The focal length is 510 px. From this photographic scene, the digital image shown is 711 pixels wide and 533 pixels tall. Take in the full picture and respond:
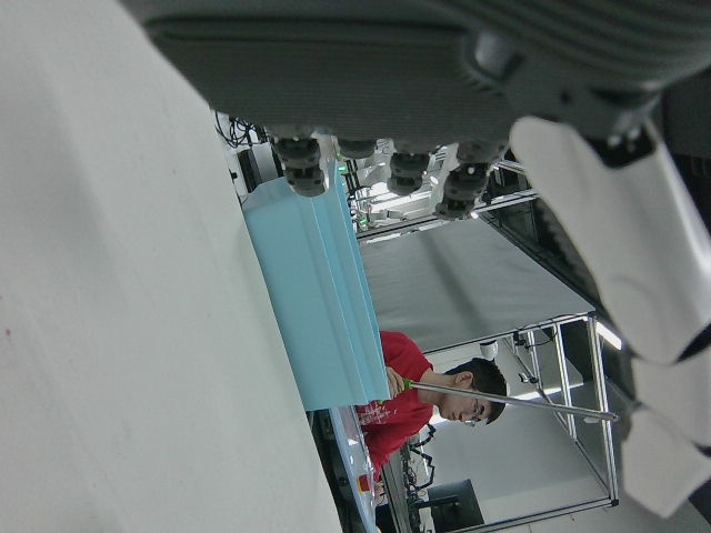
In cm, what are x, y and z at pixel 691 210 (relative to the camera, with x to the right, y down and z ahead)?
(4.7, -0.8, 7.1)

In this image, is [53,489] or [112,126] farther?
[112,126]

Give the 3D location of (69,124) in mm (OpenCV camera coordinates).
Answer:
(-169, -82, 301)

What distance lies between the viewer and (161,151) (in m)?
0.429

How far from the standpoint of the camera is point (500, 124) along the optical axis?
0.275 feet

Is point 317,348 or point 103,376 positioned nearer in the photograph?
point 103,376

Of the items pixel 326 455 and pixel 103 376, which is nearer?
pixel 103 376

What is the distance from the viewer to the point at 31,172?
25.6 centimetres

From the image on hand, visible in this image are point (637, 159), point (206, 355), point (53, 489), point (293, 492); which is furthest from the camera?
point (293, 492)

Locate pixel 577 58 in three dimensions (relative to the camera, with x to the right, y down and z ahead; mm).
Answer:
(27, -25, 62)

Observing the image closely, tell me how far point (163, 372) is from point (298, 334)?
35.4cm

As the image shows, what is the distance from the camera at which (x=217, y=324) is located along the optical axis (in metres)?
0.460

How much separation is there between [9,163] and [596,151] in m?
0.263

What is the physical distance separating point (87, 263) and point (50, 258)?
0.030 m

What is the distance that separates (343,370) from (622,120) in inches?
26.24

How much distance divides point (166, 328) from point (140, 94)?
194 mm

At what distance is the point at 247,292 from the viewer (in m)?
0.574

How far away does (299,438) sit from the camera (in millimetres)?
645

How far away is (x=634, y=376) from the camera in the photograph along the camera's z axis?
3.41 inches

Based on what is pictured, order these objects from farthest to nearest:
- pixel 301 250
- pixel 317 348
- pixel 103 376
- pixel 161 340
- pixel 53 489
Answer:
pixel 317 348 > pixel 301 250 > pixel 161 340 > pixel 103 376 > pixel 53 489

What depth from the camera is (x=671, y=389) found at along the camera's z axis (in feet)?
0.268

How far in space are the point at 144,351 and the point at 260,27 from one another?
29.1 cm

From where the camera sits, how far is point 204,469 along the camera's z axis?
0.366m
